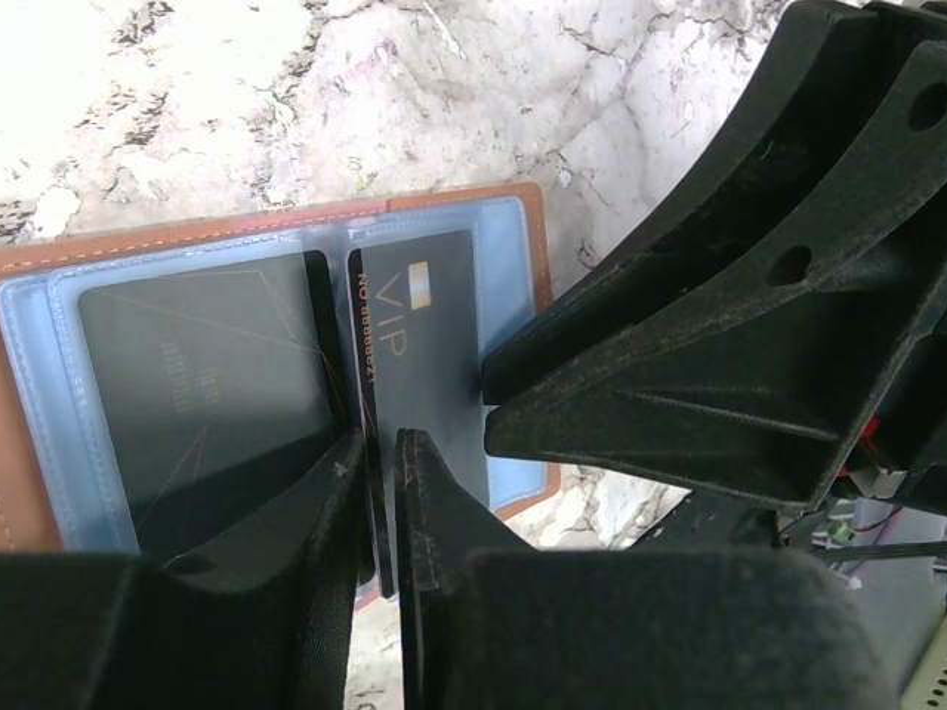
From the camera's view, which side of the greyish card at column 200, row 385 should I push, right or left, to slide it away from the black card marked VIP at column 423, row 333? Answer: right
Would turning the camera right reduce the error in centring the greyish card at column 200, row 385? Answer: no
